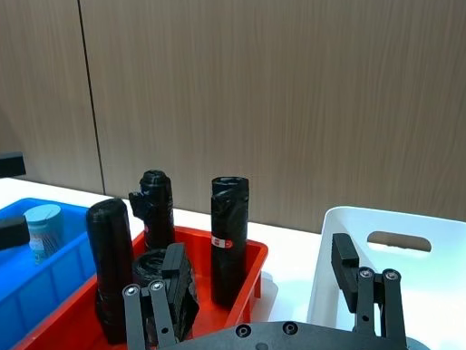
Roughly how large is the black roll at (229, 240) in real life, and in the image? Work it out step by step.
Physical span: about 16.3 cm
Edge pixels: (229, 177), (229, 306)
Span in the image = 306 - 177 = 129 px
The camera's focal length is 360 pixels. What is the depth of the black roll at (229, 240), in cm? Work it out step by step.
Depth = focal length * physical span / span in the image = 360 * 16.3 / 129 = 45.5 cm
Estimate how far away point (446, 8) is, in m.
0.456
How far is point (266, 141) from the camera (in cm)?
59.6
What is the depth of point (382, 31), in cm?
49.0
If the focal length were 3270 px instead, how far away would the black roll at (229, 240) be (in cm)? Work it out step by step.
Depth = focal length * physical span / span in the image = 3270 * 16.3 / 129 = 413.2 cm
